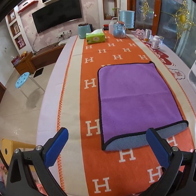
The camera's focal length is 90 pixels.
Question: camera to the orange H-pattern runner at <90, 151> longer than camera to pixel <44, 37>? Write 1 for yes and 0 for no.
Answer: 0

Question: How far apart, point to point, are pixel <85, 30> and the orange H-pattern runner at <90, 151> (cm)?
Answer: 82.1 centimeters

Question: Tell me how far it is between pixel <92, 110> and pixel <147, 90>. In cm, please.
Answer: 21.1 centimeters

Question: How far are pixel <151, 74> and pixel <180, 86> from each other (cm)?
Answer: 16.5 centimeters

Question: Give me the range from the camera to pixel <151, 74>. In cm, please.
Answer: 34.9 centimeters

Question: Is pixel <85, 30> less than 90 centimeters from the camera? Write 1 for yes and 0 for no.
Answer: 1

Question: Along the viewing direction, how far away is pixel <147, 90> (cm)?
Answer: 30.4 centimeters

